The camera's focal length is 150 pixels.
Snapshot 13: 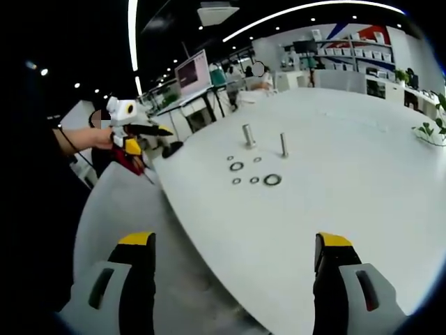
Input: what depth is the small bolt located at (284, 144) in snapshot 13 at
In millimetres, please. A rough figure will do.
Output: 309
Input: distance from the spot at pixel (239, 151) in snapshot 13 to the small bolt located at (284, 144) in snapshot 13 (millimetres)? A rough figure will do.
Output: 140
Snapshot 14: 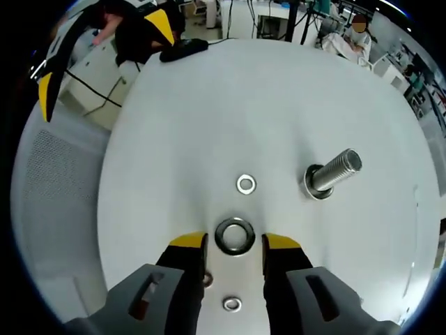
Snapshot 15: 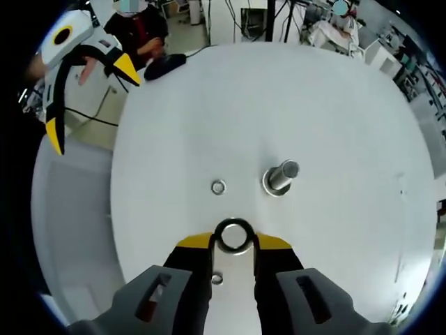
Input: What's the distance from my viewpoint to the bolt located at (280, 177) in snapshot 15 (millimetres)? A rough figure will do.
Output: 127
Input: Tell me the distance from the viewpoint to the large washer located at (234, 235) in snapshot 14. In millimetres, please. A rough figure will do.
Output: 121
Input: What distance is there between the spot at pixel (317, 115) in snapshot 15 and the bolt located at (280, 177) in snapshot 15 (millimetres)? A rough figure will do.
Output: 168
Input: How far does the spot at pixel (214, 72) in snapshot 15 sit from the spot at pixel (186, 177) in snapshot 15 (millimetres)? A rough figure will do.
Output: 220
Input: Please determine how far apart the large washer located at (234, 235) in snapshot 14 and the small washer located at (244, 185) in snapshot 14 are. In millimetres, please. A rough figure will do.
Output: 48
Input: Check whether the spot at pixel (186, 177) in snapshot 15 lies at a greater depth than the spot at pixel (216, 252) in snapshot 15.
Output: yes
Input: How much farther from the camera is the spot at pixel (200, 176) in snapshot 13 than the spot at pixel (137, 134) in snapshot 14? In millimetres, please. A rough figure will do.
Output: 211
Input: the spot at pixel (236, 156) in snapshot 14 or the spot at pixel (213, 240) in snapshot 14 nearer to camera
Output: spot at pixel (213, 240) in snapshot 14
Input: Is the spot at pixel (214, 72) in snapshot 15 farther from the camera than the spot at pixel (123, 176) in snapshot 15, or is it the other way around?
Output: spot at pixel (214, 72) in snapshot 15
